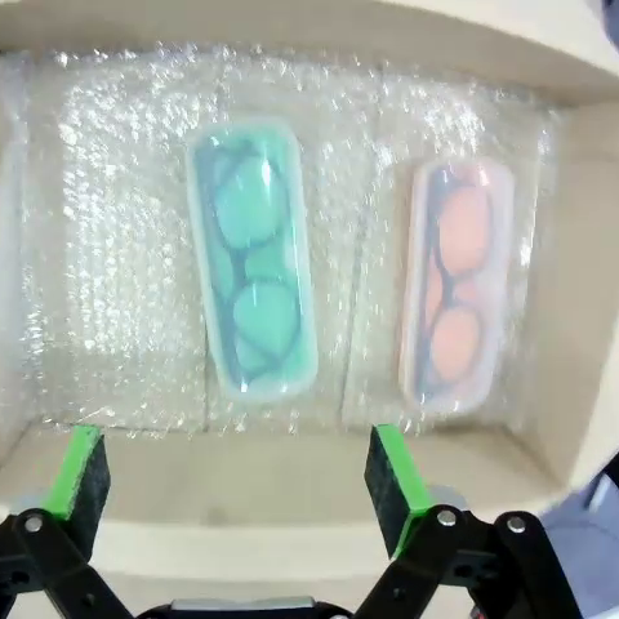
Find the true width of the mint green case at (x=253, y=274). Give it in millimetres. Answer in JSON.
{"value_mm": 63}

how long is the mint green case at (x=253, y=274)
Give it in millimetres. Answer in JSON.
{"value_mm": 169}

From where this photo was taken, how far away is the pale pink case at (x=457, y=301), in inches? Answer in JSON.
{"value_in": 10.5}

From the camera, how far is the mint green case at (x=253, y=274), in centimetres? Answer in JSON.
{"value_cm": 25.7}

